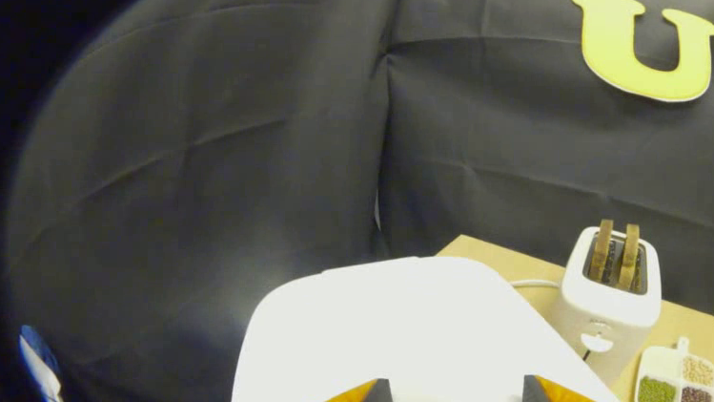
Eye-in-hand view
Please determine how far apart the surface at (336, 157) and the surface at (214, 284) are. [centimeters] 40.1 cm
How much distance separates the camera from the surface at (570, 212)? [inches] 18.4 in
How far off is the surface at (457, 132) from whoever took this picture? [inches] 23.9 in
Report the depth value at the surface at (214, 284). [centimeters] 57.9 cm
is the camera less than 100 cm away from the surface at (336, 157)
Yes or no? yes
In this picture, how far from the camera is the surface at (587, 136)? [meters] 0.403 m
